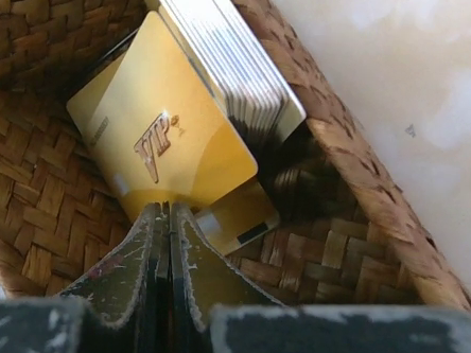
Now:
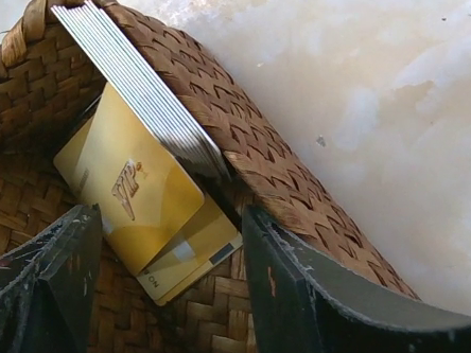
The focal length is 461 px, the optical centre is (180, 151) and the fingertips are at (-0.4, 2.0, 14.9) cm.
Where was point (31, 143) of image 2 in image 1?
[44, 82]
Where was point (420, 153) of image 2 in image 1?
out of view
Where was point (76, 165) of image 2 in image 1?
[94, 113]
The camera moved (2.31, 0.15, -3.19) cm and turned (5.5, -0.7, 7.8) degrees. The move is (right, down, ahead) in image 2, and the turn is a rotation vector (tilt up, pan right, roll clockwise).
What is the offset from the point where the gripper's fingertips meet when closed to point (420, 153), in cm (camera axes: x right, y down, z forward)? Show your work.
Same point in image 1: out of view, so can't triangulate
Depth by eye ≈ 17.6 cm
Right of the camera = (x - centre x) * depth / focal length = (420 - 180) * 17.6 / 461 = 9.2 cm
Down from the camera = (y - centre y) * depth / focal length = (153 - 151) * 17.6 / 461 = 0.1 cm
From the fingertips = (right, down, depth) - fingertips = (9.2, 0.1, 17.6) - (-0.4, 2.0, 14.9) = (9.6, -1.9, 2.7) cm
Between the fingers? no
